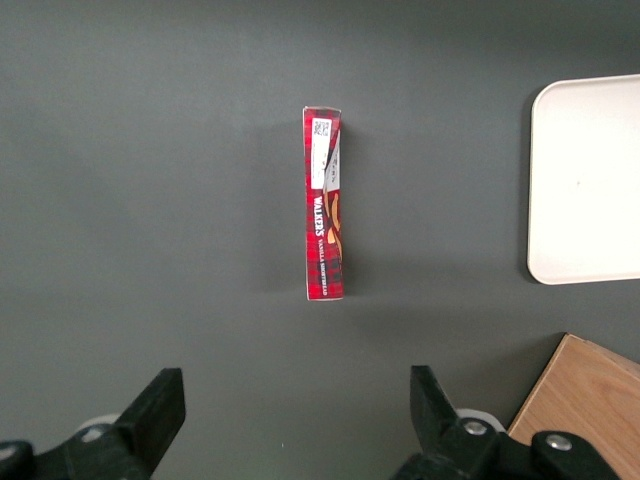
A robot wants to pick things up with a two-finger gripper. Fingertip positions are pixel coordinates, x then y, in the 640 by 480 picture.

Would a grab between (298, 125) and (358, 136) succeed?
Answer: No

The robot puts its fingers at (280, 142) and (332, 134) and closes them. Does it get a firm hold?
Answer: No

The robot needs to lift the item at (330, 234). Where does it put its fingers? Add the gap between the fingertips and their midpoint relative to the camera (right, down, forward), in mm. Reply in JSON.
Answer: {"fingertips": [[298, 207], [338, 206]], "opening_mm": 45, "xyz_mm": [-5, -43, 440]}

